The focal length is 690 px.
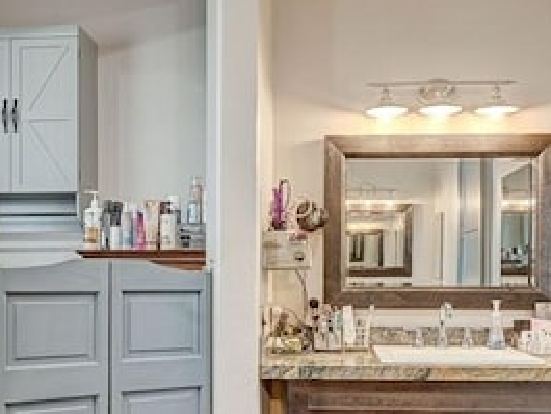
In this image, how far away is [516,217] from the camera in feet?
10.8

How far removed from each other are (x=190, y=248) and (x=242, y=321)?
0.55m

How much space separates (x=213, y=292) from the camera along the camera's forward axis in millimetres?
2514

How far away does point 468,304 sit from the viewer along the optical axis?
3.24 meters

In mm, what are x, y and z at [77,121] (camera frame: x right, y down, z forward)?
(-858, -364, 3072)

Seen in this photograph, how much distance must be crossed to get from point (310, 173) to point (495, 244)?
94cm

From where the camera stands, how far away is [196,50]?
327 cm

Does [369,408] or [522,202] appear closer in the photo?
[369,408]

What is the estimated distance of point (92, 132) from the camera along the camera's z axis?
322 cm

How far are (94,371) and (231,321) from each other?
0.52 meters

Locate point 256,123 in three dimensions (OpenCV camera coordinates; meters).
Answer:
(-0.07, -0.30, 2.61)

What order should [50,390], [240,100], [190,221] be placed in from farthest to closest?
[190,221], [240,100], [50,390]

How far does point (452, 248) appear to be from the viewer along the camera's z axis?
3.27 m

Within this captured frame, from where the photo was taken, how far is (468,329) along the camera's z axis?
10.6ft

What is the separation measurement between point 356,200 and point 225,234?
0.98 meters

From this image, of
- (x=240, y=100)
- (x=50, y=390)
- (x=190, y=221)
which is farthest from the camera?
(x=190, y=221)

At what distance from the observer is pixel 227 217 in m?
2.53

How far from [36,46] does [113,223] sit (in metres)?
0.84

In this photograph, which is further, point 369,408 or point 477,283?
point 477,283

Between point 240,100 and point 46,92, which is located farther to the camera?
point 46,92

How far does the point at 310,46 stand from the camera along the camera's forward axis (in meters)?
3.39

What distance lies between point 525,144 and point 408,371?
1336mm

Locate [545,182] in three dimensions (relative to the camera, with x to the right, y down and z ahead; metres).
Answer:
(1.26, -0.11, 3.26)
